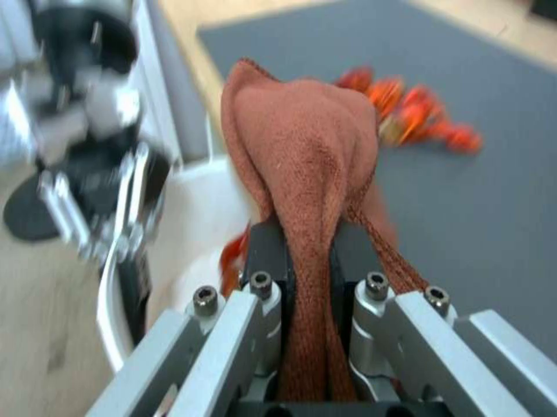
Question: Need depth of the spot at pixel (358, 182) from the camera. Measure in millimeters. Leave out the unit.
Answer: 145

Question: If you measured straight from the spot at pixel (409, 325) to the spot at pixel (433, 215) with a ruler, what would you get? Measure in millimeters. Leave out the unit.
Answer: 189

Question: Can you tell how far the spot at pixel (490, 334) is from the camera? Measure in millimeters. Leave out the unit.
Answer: 69

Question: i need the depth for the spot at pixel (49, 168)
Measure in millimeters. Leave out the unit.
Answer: 211

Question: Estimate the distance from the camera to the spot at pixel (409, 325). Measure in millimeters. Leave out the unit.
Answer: 70

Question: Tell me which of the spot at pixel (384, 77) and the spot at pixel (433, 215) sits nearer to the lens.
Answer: spot at pixel (433, 215)

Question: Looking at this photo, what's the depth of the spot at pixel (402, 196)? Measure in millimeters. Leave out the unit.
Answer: 245

